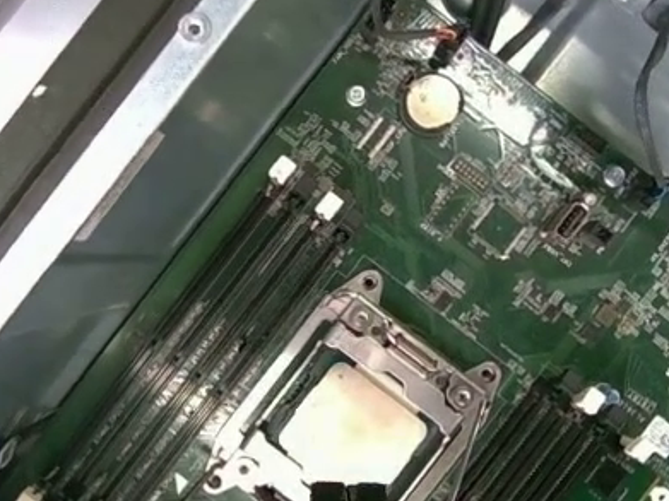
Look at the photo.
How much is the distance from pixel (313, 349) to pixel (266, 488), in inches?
About 2.1 in apart.

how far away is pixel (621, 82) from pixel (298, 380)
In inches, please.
They're about 6.8 in apart.

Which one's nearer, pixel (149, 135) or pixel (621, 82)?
Pixel (149, 135).

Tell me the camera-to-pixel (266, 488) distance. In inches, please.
It's roughly 9.8 in from the lens.

